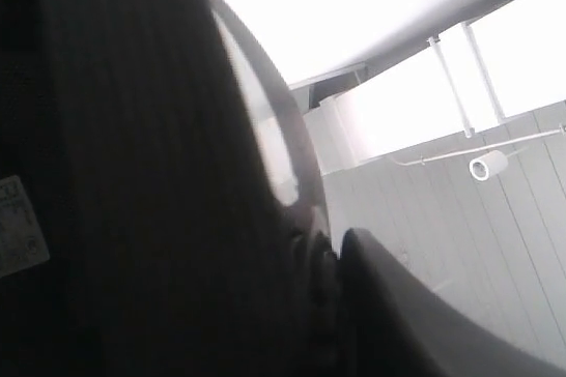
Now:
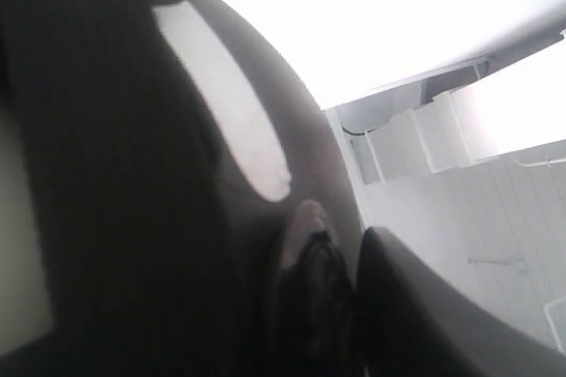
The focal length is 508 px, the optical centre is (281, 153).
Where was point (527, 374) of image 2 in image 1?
on the gripper
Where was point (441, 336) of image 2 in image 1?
on the gripper
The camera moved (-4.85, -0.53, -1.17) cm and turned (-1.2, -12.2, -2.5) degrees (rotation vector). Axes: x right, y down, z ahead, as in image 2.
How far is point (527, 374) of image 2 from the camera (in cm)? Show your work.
Same point in image 1: it moves with the camera, so can't triangulate
Estimated depth ≈ 6.0 cm
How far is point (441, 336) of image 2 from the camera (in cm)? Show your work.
Same point in image 1: it moves with the camera, so can't triangulate
Estimated depth ≈ 7.3 cm
